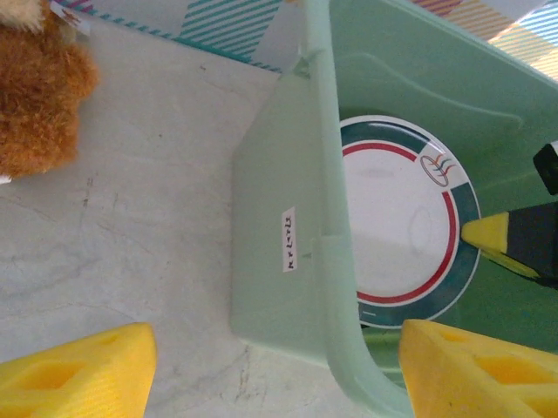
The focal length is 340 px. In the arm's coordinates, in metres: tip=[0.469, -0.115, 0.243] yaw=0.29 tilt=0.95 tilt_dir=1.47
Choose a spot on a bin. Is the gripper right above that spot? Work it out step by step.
Bin: pixel (384, 57)
Where the gripper would land: (148, 348)
Error right in the image ≈ 0.123 m
Error up in the image ≈ 0.211 m
Image right, in the arm's axes = (cos(yaw), sin(yaw)) = (cos(0.29), sin(0.29)) = (0.958, 0.286)
Image up, in the arm's axes = (-sin(yaw), cos(yaw)) = (-0.286, 0.958)
Move = error right × image right + error up × image up = 0.123 × (0.958, 0.286) + 0.211 × (-0.286, 0.958) = (0.057, 0.237) m
New position = tip + move = (0.469, -0.115) + (0.057, 0.237) = (0.526, 0.122) m
Distance to move = √(0.057² + 0.237²) = 0.244 m
Lined up (within 0.02 m)? 0.244 ≥ 0.02, so no
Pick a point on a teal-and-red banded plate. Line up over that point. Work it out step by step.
Teal-and-red banded plate: pixel (411, 198)
Where the gripper would land: (148, 348)
Error right in the image ≈ 0.193 m
Error up in the image ≈ 0.125 m
Image right, in the arm's axes = (cos(yaw), sin(yaw)) = (cos(0.29), sin(0.29)) = (0.958, 0.286)
Image up, in the arm's axes = (-sin(yaw), cos(yaw)) = (-0.286, 0.958)
Move = error right × image right + error up × image up = 0.193 × (0.958, 0.286) + 0.125 × (-0.286, 0.958) = (0.149, 0.175) m
New position = tip + move = (0.469, -0.115) + (0.149, 0.175) = (0.618, 0.060) m
Distance to move = √(0.149² + 0.175²) = 0.230 m
Lined up to begin with (within 0.02 m)? 0.230 ≥ 0.02, so no
